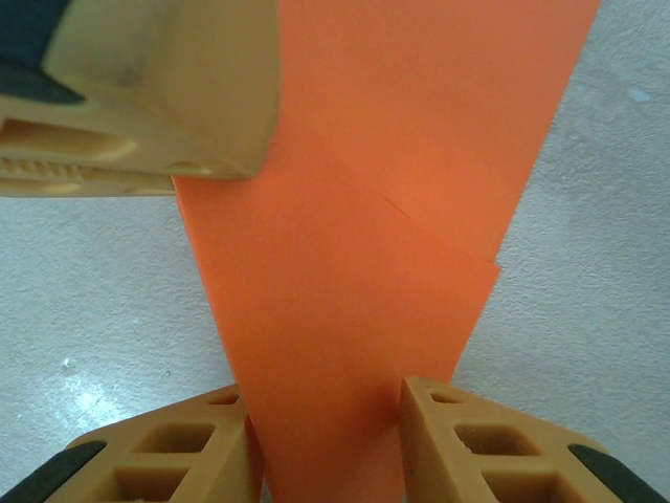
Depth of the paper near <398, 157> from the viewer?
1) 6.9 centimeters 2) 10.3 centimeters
2)
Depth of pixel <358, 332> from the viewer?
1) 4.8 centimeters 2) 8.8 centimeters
2)
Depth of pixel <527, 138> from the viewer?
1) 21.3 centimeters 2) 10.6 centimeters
2)
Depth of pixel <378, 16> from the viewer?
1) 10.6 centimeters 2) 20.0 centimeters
1)
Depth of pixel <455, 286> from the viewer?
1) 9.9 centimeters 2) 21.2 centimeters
1)
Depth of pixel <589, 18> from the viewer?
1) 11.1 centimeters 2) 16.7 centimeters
1)
